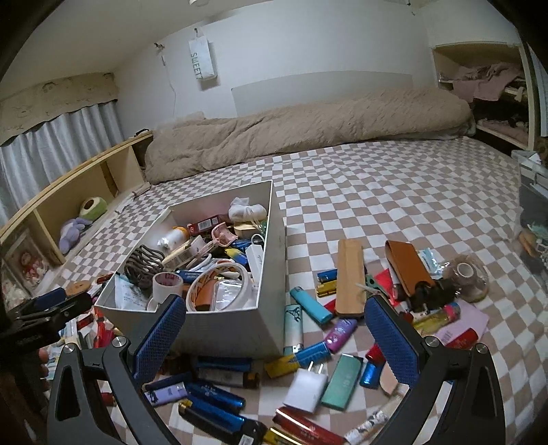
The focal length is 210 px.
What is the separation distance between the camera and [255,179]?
2.489ft

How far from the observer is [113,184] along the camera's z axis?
1.025m

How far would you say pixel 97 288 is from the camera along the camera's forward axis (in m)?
0.392

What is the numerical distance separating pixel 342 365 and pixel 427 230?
1.038ft

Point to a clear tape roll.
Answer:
(467, 277)

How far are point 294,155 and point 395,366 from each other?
91.7cm

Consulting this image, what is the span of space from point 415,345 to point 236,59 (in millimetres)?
1409

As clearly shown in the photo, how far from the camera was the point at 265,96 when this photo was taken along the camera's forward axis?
3.470 ft

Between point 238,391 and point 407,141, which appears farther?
point 407,141

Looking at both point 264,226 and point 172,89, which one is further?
point 172,89

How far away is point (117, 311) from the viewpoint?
0.200 meters

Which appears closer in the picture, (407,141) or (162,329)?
(162,329)

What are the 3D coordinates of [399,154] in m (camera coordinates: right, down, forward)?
(0.495, -0.325, 0.699)

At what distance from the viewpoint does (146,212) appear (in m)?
0.742

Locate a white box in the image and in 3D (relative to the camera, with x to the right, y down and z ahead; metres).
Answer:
[225, 329], at (-0.050, 0.093, 0.192)

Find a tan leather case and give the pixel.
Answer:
[406,267]

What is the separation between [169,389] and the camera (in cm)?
19.7

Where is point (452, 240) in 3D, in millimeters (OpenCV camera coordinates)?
(343, 10, 305)

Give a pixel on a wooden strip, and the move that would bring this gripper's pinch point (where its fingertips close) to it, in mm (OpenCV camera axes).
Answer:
(349, 277), offset (107, 26, 166)

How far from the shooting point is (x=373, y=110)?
79.2 centimetres

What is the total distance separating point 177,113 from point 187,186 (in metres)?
0.648
